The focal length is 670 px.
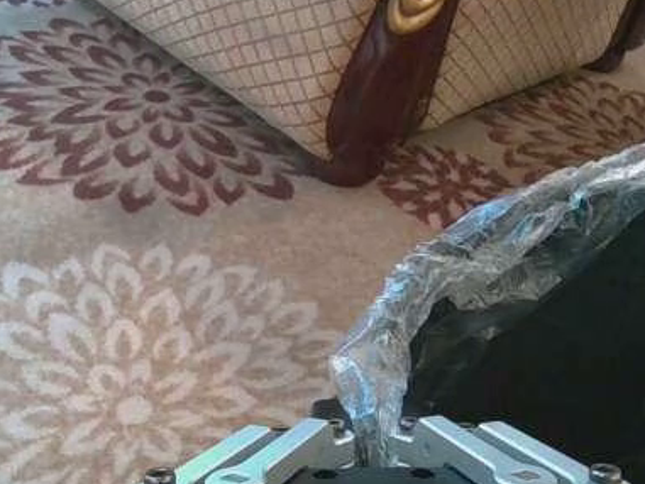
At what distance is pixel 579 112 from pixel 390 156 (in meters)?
0.469

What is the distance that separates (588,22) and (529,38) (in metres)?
0.216

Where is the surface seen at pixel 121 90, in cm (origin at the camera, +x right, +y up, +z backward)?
(-30.4, 22.9, -101.2)

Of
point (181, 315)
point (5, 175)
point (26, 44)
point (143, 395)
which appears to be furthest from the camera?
point (26, 44)

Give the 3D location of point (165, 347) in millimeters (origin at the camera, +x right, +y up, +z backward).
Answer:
(-155, -104, -653)

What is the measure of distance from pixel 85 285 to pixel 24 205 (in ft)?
0.499

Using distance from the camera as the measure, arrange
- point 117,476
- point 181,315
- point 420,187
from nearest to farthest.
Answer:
point 117,476
point 181,315
point 420,187

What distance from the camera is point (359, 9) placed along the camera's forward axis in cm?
75.6

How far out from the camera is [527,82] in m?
1.161

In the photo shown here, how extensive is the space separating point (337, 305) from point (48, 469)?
336mm

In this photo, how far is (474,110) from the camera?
117.9cm

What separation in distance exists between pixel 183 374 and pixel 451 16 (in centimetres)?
55.1

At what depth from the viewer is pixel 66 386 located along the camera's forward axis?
59.9cm

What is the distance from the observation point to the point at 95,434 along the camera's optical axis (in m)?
0.567

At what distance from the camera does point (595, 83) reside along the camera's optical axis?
4.523 ft

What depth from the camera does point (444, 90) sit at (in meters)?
0.963

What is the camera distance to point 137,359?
636mm

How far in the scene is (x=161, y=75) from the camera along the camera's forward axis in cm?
107.2

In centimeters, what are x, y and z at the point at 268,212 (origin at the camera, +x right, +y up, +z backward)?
(-6.9, 3.7, -85.0)

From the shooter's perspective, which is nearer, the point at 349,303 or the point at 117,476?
the point at 117,476

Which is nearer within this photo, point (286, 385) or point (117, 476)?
point (117, 476)

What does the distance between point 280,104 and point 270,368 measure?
35.4cm

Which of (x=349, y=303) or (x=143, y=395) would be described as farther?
(x=349, y=303)
